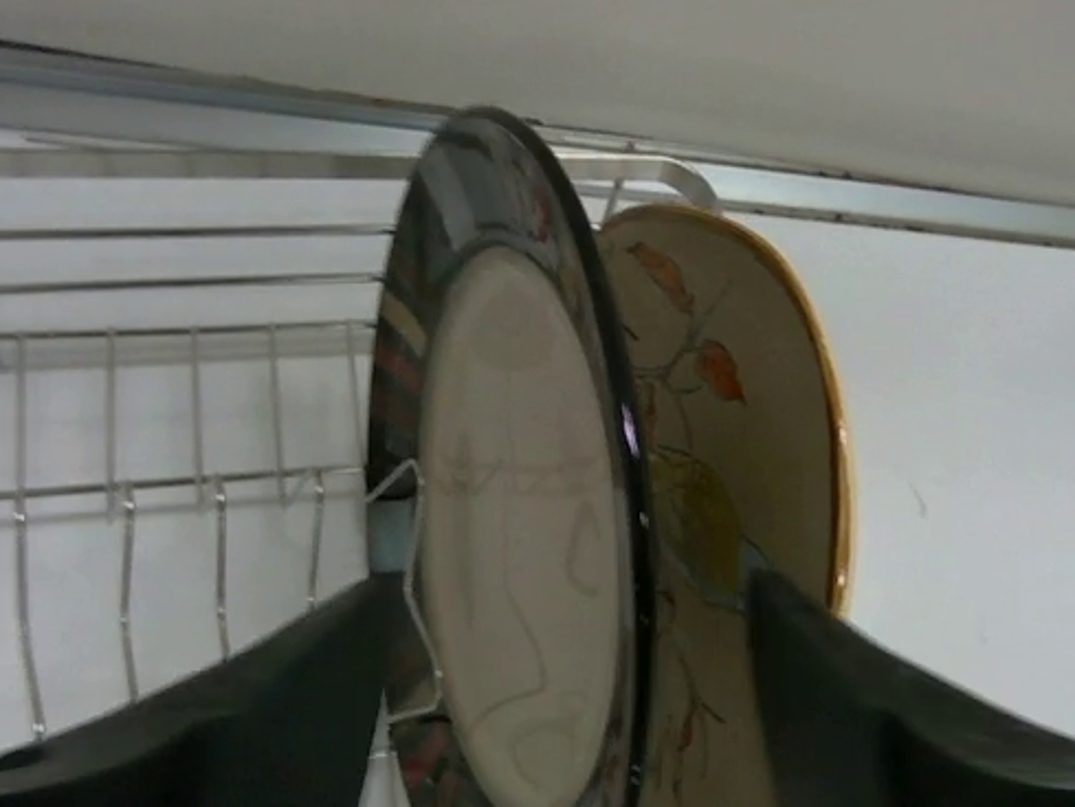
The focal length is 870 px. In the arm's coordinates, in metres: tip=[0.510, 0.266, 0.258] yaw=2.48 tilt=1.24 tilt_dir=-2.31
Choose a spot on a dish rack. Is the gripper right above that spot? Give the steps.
Dish rack: at (135, 324)
Where the gripper would land: (513, 669)
Error right in the image: about -0.149 m
Error up in the image: about 0.154 m
Image right, in the arm's axes = (cos(yaw), sin(yaw)) = (cos(2.48), sin(2.48)) = (-0.789, 0.614)
Image up, in the arm's axes = (-sin(yaw), cos(yaw)) = (-0.614, -0.789)
Move = error right * image right + error up * image up = -0.149 * (-0.789, 0.614) + 0.154 * (-0.614, -0.789) = (0.023, -0.213) m
Goal = tip + move = (0.510, 0.266) + (0.023, -0.213) = (0.533, 0.053) m
Distance to move = sqrt(0.023^2 + (-0.213)^2) = 0.214 m
Lined up (within 0.02 m)? 0.214 >= 0.02, so no
